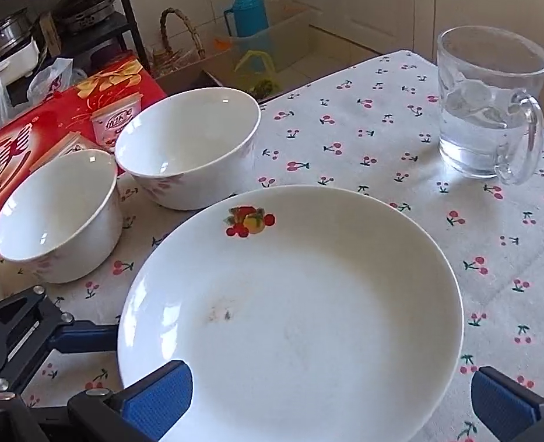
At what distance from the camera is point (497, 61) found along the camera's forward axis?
27.0 centimetres

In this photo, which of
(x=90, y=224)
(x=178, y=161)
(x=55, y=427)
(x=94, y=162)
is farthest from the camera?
(x=178, y=161)

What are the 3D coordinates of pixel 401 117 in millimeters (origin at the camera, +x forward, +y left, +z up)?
(367, -112, 94)

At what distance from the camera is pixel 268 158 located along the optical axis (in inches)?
13.91

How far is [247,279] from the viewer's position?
27.3 centimetres

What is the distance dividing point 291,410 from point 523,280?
0.163 m

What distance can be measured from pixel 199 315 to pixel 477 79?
0.747ft

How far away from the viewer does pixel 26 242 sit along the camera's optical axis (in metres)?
0.301

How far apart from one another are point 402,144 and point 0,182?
1.581 feet

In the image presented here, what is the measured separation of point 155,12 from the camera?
4.997 ft

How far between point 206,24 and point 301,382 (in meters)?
1.725

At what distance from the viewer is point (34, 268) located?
0.863 feet

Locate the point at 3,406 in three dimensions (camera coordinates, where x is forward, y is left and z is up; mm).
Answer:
(79, 64, -39)

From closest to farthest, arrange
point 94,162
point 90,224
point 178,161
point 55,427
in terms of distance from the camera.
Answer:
1. point 55,427
2. point 90,224
3. point 94,162
4. point 178,161

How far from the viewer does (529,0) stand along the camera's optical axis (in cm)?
82.1

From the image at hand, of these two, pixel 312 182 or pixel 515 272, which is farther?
pixel 312 182

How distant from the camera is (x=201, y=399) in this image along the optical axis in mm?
223

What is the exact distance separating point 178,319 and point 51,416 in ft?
0.542

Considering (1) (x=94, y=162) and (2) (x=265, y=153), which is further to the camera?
(2) (x=265, y=153)

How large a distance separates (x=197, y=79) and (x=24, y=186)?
2.537ft

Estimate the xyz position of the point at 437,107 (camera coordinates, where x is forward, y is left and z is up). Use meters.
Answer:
(0.370, -0.148, 0.108)

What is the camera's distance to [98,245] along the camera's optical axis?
28.3cm

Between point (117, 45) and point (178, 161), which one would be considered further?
point (117, 45)
